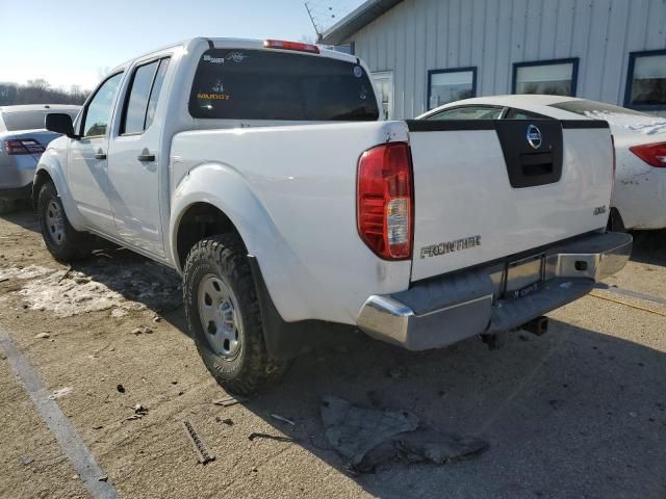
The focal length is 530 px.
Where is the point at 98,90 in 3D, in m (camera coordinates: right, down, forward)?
(-2.17, -1.47, 4.89)

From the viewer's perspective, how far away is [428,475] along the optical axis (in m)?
2.41

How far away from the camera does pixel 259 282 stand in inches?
105

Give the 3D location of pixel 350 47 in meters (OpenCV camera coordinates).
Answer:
(0.41, -4.87, 12.71)

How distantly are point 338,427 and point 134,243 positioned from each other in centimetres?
242

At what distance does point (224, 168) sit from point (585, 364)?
8.52 ft

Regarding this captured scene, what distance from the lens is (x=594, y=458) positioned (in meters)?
2.51

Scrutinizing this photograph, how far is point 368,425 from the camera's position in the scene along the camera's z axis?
9.09 ft

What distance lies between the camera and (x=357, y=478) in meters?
2.41

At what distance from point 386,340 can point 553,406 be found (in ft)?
4.34

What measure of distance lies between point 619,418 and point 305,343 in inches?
68.5

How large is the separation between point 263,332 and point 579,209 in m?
1.95

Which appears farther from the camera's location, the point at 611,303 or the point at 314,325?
the point at 611,303

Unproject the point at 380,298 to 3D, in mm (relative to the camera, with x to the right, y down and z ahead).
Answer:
(199, 208, 2219)

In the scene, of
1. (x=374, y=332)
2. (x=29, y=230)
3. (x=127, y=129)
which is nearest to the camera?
(x=374, y=332)

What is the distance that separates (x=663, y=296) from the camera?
4.64m

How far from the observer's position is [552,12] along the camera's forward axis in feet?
29.8

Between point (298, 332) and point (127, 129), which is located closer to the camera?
point (298, 332)

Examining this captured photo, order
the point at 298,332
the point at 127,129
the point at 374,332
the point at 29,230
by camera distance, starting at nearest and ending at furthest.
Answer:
the point at 374,332 < the point at 298,332 < the point at 127,129 < the point at 29,230

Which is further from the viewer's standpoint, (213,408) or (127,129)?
(127,129)

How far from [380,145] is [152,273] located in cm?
403

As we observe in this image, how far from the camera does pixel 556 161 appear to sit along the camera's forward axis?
112 inches

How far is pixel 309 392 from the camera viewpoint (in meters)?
3.17
